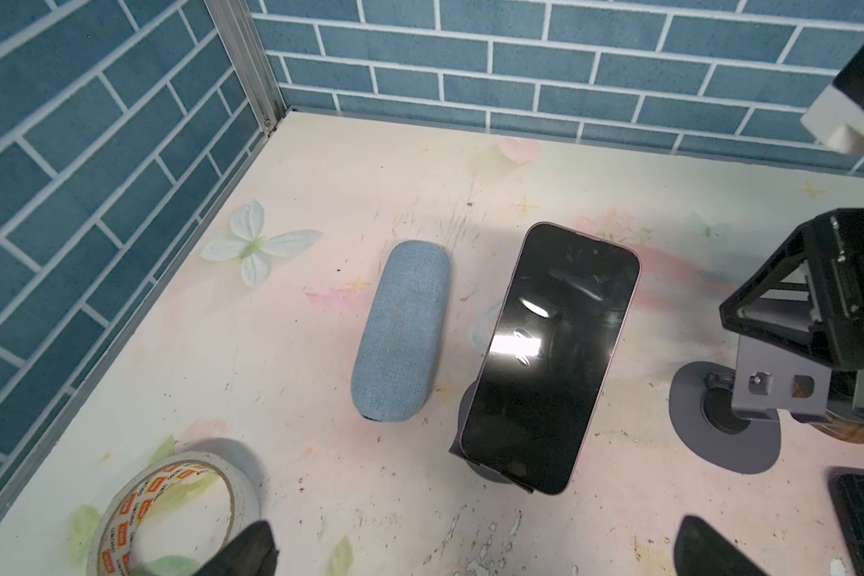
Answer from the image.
Query: After turning the printed photo 180 degrees, which side of the tape roll is the black phone on, right or left? Return JSON.
Result: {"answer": "left"}
Query: Would moving the tape roll a bit to the right, as the camera sees it, bring it sideways closer to the black phone? Return JSON.
Result: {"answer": "yes"}
